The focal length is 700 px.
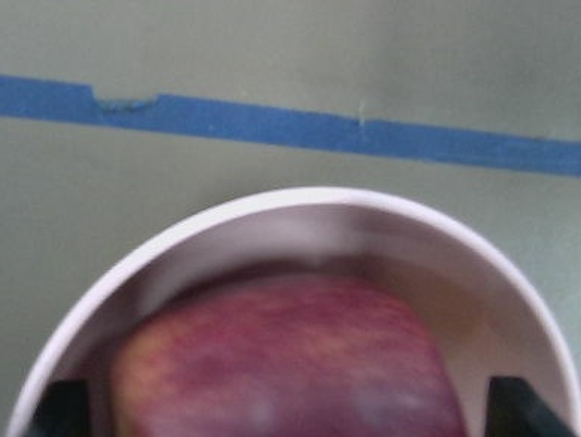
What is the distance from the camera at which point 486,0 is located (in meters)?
0.197

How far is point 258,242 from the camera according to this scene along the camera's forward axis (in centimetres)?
17.4

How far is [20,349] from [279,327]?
0.073m

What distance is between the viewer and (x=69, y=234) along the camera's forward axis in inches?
6.82

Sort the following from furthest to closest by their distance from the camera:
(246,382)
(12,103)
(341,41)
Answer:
(341,41), (12,103), (246,382)

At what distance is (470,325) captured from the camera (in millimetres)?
198

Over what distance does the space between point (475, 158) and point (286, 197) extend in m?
0.059

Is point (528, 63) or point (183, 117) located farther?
point (528, 63)

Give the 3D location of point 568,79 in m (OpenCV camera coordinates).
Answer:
(0.079, -0.039, 0.206)

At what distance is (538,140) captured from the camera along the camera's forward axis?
205 millimetres

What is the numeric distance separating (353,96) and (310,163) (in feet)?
0.070

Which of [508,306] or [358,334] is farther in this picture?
[508,306]

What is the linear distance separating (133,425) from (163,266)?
46 millimetres

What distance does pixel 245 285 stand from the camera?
6.10 inches

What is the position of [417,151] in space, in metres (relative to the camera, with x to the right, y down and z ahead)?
(0.035, -0.018, 0.196)

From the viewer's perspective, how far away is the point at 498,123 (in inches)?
7.93

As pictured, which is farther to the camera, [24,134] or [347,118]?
[347,118]

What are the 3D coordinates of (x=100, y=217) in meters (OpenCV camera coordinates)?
(-0.048, 0.000, 0.175)

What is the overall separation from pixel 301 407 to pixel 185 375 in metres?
0.023

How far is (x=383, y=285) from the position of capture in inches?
7.40

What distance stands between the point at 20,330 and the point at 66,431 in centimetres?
5.4

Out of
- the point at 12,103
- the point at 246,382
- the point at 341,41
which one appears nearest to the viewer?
the point at 246,382

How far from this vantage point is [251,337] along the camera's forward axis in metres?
0.141
